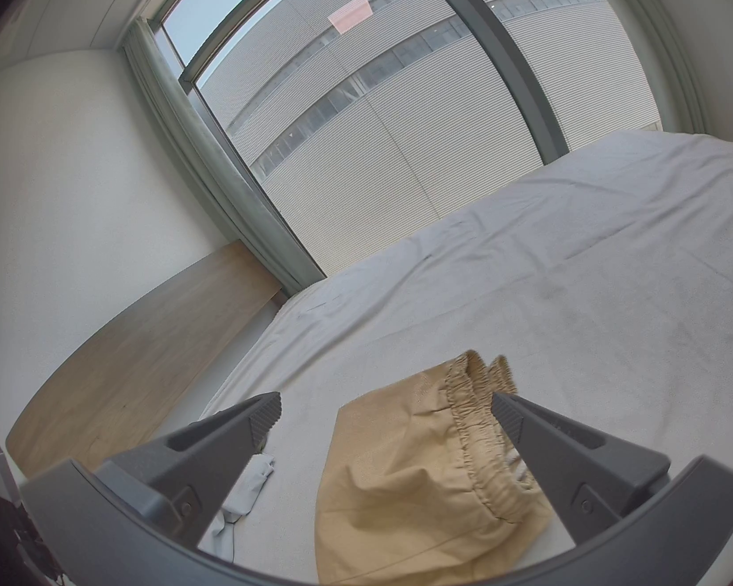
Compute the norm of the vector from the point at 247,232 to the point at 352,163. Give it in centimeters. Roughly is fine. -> 68 centimeters
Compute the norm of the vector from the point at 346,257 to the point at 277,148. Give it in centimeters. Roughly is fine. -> 72 centimeters
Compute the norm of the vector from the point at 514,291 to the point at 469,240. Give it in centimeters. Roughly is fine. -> 29 centimeters
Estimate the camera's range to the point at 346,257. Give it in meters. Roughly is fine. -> 1.28 meters
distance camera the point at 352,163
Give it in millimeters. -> 1035 millimeters
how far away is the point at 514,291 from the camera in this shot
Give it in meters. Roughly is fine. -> 0.33 meters
